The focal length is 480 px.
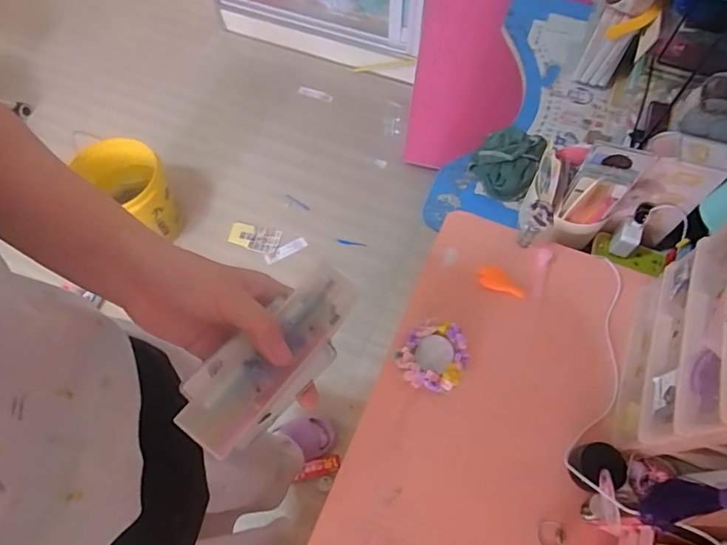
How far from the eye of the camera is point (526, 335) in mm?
633

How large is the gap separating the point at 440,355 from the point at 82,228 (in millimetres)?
429

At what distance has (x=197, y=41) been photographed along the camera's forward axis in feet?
6.638

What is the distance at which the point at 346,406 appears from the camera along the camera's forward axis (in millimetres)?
1295

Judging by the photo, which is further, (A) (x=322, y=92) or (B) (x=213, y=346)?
(A) (x=322, y=92)

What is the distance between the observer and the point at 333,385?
1.307m

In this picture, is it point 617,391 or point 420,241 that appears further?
point 420,241

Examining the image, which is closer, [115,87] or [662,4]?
[662,4]

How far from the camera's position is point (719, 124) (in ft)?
1.995

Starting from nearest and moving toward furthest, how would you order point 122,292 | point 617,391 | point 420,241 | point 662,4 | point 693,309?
point 122,292
point 693,309
point 617,391
point 662,4
point 420,241

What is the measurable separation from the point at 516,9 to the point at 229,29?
134.9 cm

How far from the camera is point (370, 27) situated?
5.755 feet

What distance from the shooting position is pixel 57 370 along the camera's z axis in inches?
11.67

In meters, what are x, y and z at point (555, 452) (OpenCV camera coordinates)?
(0.232, 0.217, 0.573)

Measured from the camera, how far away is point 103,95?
184.2cm

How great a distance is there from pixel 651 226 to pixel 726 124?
16.9 cm

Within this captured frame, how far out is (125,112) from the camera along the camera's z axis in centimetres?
181.0

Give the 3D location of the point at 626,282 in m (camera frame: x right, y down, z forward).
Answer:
(0.357, 0.014, 0.645)

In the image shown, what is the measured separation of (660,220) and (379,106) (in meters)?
1.423

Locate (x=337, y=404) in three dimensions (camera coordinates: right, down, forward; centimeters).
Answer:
(-7.1, 36.2, 129.9)

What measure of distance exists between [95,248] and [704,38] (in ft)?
2.929

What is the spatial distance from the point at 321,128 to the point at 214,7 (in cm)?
81.1

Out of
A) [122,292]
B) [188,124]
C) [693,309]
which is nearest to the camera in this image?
[122,292]
